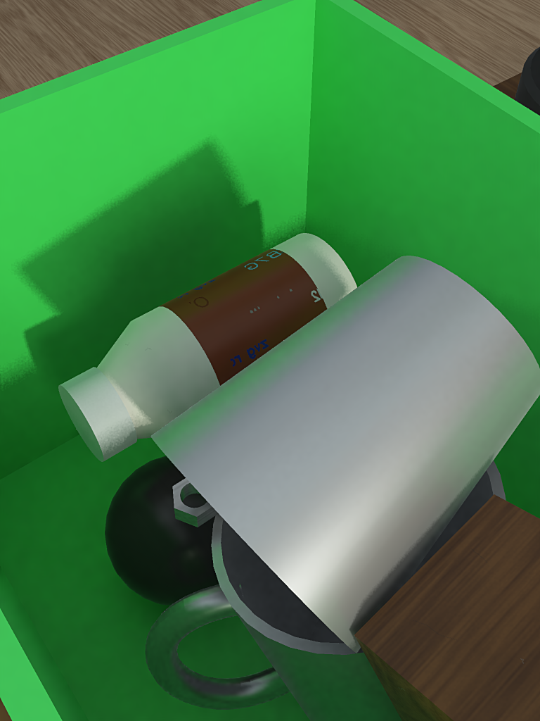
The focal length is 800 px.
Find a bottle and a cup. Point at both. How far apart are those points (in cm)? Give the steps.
Bottle: at (202, 342), depth ≈ 26.8 cm
Cup: at (360, 436), depth ≈ 17.7 cm
Difference in the image plane ≈ 4.8 cm
Depth difference = 26.8 - 17.7 = 9.1 cm
Straight-line distance = √(difference in the image plane² + depth difference²) = √(4.8² + 9.1²) = 10.3 cm
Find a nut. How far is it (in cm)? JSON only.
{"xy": [188, 512], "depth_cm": 23.5}
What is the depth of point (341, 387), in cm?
18.1
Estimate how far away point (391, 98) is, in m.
0.278
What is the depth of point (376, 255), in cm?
33.4
